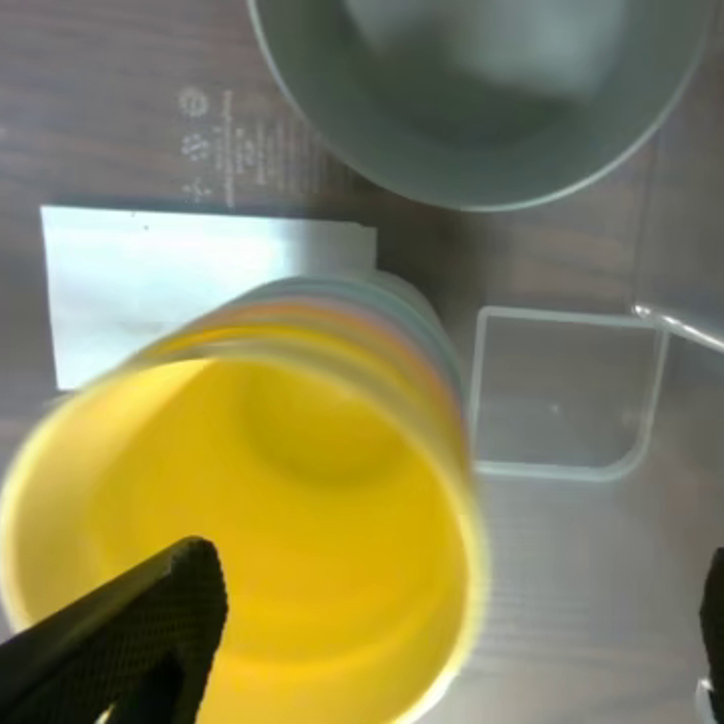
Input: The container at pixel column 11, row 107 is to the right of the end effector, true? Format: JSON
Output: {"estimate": false}
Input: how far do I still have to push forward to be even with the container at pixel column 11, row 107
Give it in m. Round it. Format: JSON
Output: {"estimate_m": 0.17}
